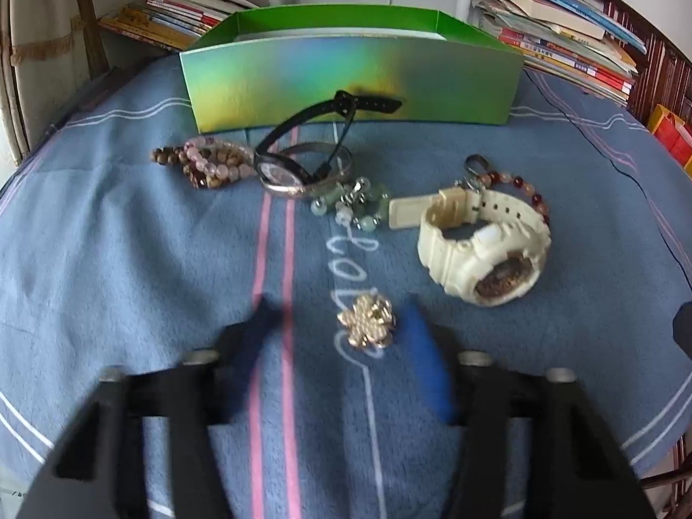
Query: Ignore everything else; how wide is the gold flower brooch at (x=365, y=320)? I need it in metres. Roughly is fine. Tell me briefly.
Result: Close to 0.02 m.
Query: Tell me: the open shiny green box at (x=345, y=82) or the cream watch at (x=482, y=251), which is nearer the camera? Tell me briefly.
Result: The cream watch is closer to the camera.
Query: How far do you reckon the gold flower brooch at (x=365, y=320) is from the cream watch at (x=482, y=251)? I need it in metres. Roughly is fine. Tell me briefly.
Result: Around 0.05 m, point to point.
